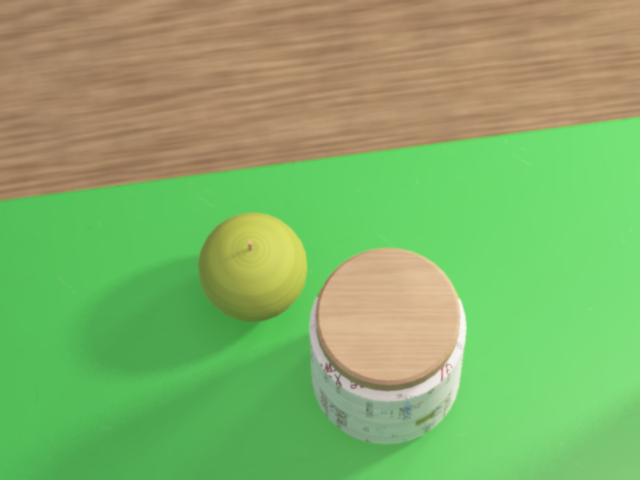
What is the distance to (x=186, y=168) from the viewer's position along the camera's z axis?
2464mm

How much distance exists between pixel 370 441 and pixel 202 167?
1092 millimetres

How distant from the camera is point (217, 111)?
2.487 meters

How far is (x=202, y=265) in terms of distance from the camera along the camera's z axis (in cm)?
140.5

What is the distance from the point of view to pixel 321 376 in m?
1.352

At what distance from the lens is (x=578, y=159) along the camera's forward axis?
1473 millimetres

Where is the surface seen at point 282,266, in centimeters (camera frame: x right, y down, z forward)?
(-2.2, 1.5, 139.2)

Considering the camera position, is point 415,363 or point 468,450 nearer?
point 415,363

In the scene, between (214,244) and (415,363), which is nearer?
(415,363)

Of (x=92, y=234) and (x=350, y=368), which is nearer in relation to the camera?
(x=350, y=368)

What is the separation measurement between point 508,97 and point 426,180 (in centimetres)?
103.4

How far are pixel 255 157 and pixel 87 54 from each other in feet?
0.693

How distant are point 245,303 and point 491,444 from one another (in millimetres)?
165

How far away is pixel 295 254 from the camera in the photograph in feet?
4.594

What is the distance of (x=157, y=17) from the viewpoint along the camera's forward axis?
99.52 inches

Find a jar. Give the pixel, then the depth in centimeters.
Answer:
(386, 346), 131.7 centimeters

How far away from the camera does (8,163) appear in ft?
8.098

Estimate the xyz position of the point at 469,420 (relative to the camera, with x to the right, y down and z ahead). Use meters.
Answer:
(0.087, 0.105, 1.412)
